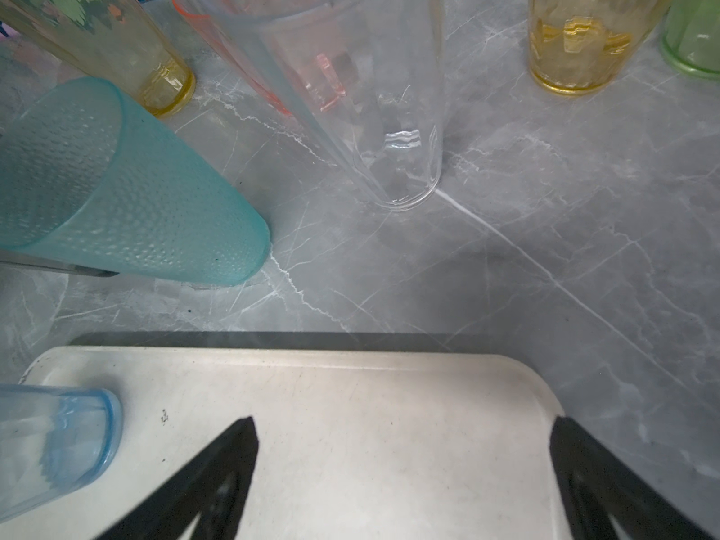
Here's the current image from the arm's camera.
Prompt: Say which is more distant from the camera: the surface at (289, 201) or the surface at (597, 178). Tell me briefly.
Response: The more distant is the surface at (289, 201).

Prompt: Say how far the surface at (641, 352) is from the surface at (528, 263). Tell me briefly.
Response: Roughly 72 millimeters in a straight line.

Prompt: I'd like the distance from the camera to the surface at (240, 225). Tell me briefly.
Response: 210 millimeters.

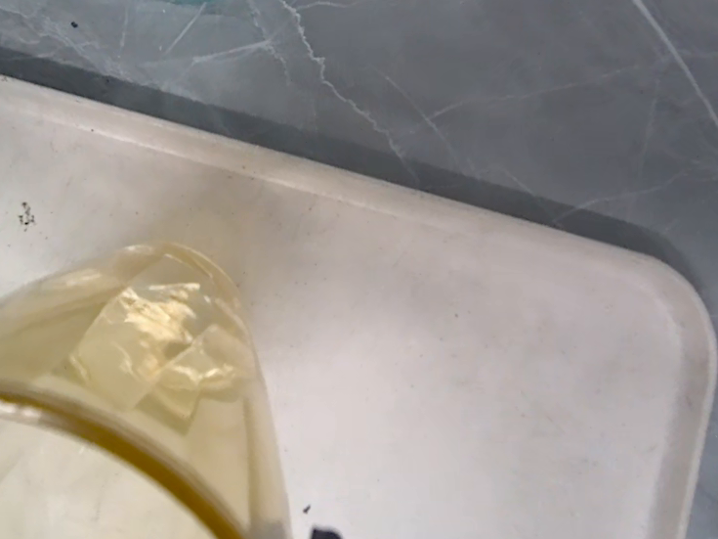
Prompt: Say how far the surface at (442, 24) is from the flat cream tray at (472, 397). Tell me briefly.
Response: Roughly 130 millimeters in a straight line.

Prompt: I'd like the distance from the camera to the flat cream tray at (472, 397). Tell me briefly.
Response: 254 millimeters.

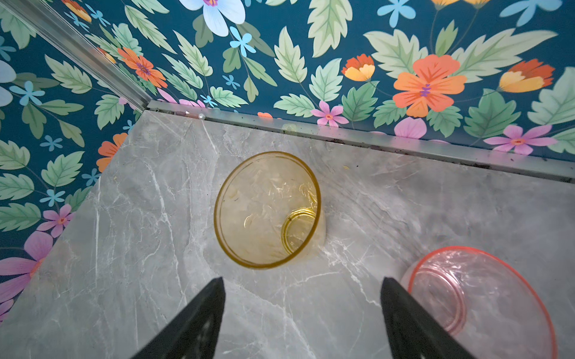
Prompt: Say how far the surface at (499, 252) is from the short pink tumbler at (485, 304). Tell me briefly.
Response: Roughly 54 millimeters in a straight line.

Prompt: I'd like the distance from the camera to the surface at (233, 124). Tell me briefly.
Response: 407 millimeters.

